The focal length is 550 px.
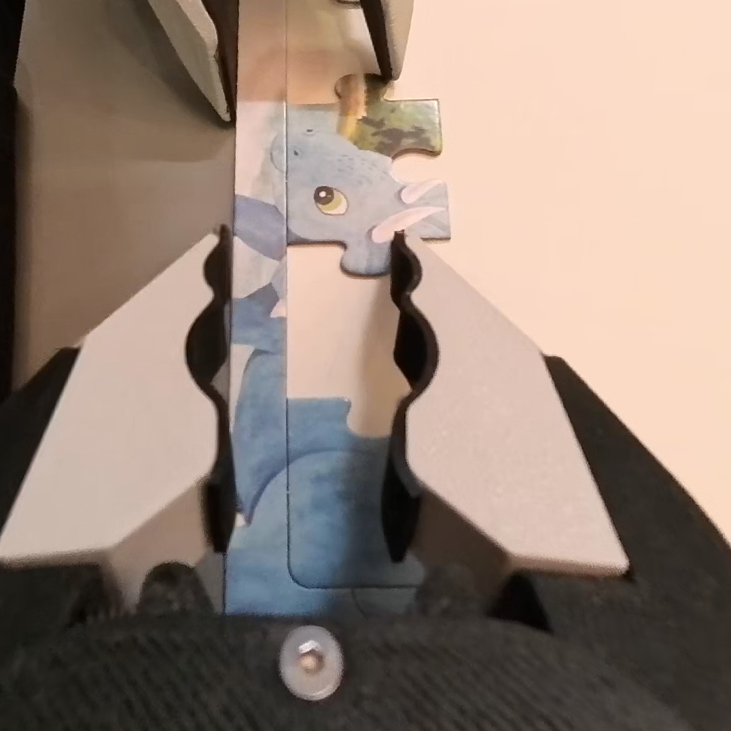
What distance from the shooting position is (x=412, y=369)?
10.9 centimetres

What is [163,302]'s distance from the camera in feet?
0.32

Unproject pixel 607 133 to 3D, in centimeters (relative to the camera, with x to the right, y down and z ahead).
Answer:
(7.1, -7.0, 16.1)

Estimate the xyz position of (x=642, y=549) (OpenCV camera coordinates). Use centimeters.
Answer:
(3.1, 2.0, 7.0)

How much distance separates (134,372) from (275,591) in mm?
78

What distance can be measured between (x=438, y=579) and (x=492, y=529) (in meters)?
0.01

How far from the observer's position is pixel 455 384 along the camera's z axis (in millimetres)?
89

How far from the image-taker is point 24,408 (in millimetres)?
78

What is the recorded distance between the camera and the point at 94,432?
76 millimetres

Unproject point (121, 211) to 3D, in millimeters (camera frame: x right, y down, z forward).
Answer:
(-73, -46, 152)

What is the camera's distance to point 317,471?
0.477ft

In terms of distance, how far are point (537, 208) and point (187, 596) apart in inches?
5.38

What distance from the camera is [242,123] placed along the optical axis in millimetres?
156

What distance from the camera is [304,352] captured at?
0.15 meters

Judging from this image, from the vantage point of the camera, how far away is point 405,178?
0.16 m
